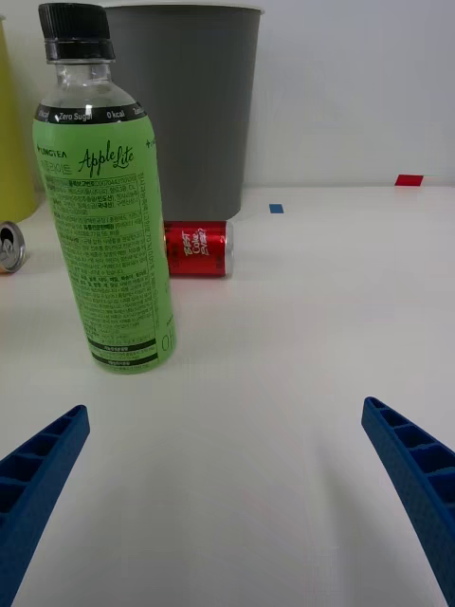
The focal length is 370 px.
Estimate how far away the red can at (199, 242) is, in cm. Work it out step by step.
Physical size ≈ 5.2 cm
Endpoints: (199, 222), (199, 276)
Size in pixels = 276 − 222 = 54 px
Depth = focal length × physical size ÷ size in pixels = 370 × 5.2 ÷ 54 = 35.6 cm
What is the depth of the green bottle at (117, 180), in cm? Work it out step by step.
Physical size ≈ 6.1 cm
Endpoints: (47, 199), (157, 170)
Size in pixels = √((157 − 47)² + (199 − 170)²) = 114 px
Depth = focal length × physical size ÷ size in pixels = 370 × 6.1 ÷ 114 = 19.8 cm
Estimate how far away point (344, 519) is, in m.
0.18
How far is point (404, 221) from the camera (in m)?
0.50
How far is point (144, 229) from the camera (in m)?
0.21
